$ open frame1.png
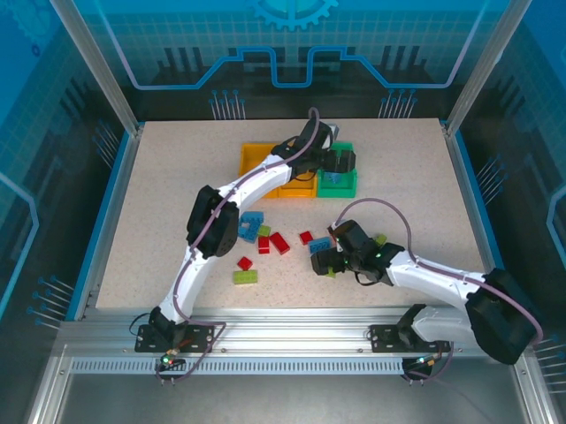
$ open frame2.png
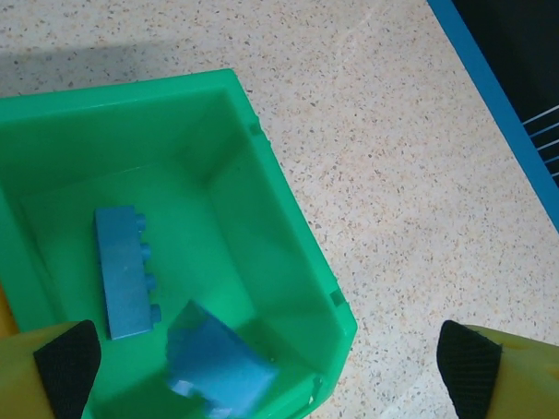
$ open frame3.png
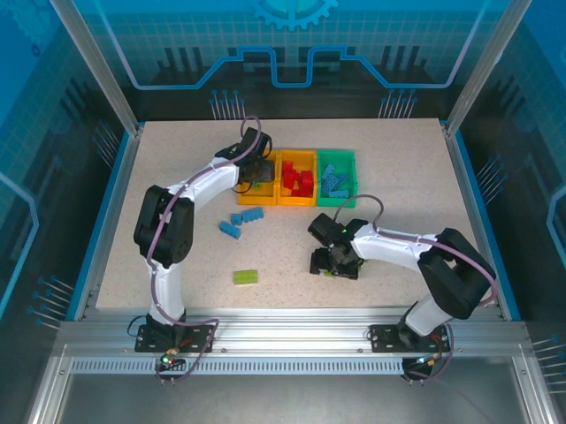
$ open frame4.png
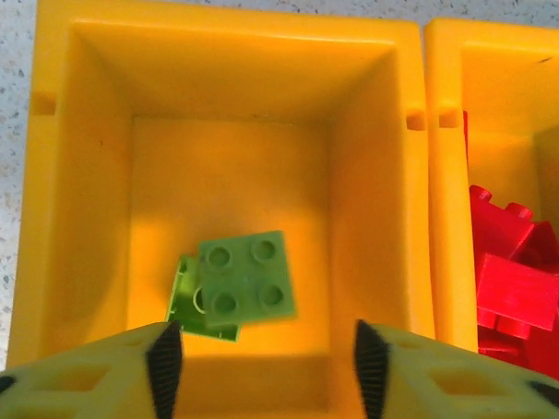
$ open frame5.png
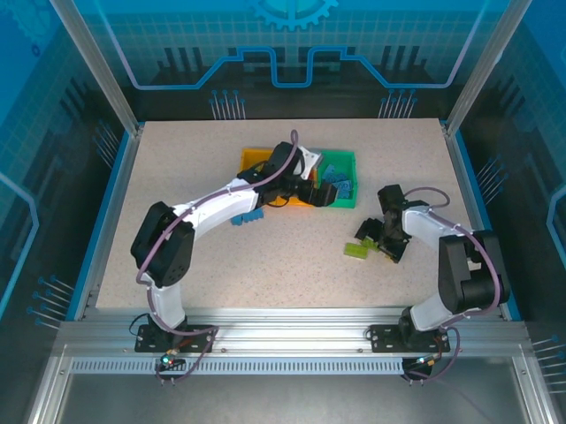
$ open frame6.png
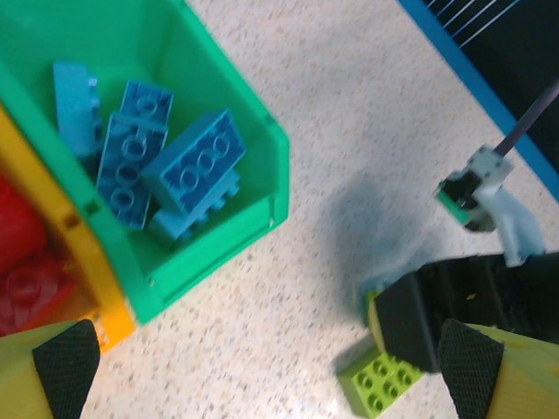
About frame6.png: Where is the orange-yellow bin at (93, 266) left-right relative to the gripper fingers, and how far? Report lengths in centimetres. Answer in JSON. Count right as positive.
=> {"right_cm": -7.7}
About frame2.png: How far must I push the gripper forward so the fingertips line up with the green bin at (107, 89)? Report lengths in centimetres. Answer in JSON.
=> {"result_cm": 9.0}
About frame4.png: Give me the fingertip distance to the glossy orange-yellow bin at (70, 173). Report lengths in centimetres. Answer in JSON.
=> {"result_cm": 7.5}
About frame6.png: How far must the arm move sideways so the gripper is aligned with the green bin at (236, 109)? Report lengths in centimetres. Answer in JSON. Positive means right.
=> {"right_cm": -2.1}
